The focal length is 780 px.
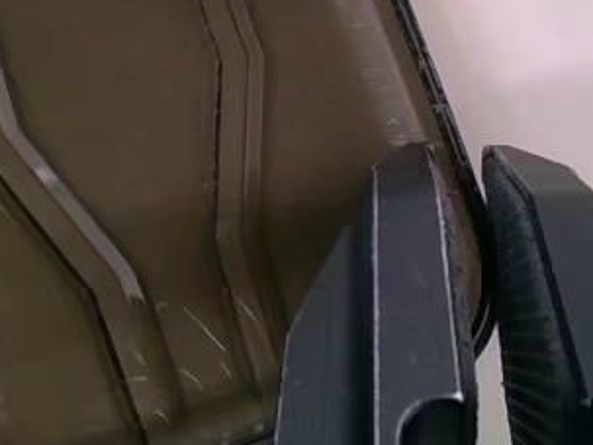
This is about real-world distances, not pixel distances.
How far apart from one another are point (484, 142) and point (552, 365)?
5.0 centimetres

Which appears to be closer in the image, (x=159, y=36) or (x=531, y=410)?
(x=531, y=410)

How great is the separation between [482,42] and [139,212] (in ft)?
0.179

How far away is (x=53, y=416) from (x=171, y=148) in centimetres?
3.5

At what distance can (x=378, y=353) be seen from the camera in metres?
0.065

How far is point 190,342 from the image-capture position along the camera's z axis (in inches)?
3.83

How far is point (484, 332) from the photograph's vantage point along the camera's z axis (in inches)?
3.76

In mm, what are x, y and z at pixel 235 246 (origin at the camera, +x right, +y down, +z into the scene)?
(-7, 3, 99)

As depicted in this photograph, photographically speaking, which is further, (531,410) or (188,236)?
(188,236)

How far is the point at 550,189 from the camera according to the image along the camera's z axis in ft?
0.258

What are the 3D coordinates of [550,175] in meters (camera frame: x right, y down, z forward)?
(0.028, -0.005, 0.083)

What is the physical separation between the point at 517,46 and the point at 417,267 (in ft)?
0.176

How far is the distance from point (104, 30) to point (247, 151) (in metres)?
0.026

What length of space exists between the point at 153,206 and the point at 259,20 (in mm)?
28

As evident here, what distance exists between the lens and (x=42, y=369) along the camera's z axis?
0.097 meters

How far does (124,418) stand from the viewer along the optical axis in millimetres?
96

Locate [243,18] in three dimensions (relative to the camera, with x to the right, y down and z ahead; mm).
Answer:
(-7, -27, 102)

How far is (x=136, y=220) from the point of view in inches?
3.92

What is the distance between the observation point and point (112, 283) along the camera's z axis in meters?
0.098

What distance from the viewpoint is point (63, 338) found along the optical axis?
0.320 feet
